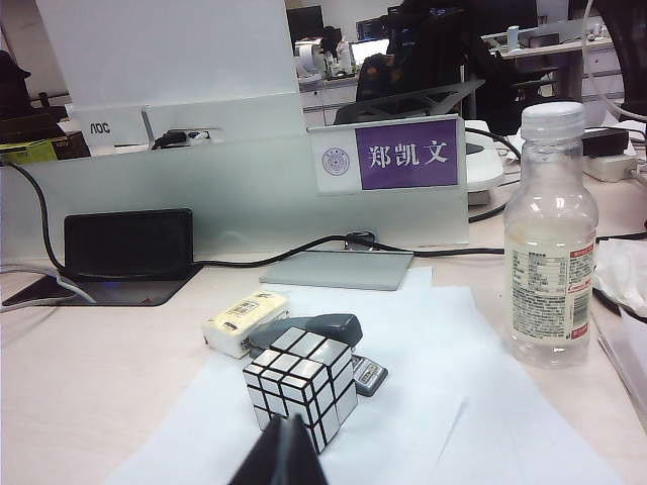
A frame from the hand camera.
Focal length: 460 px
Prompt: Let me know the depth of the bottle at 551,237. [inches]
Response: 13.1 inches or so.

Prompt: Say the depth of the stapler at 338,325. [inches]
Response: It's about 14.6 inches away.

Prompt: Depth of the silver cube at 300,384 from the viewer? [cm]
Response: It's roughly 30.7 centimeters from the lens.

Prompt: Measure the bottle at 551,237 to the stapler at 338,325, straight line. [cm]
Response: Somewhere around 17.3 centimeters.

